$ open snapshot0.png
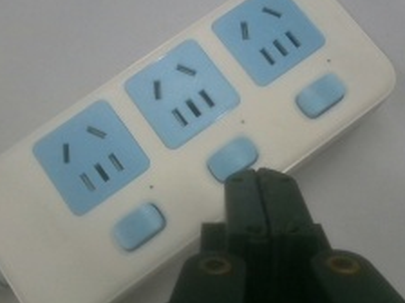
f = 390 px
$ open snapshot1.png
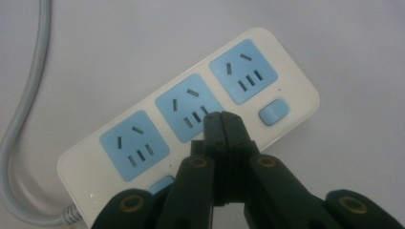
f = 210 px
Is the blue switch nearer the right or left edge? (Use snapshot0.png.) right
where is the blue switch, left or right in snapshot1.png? right
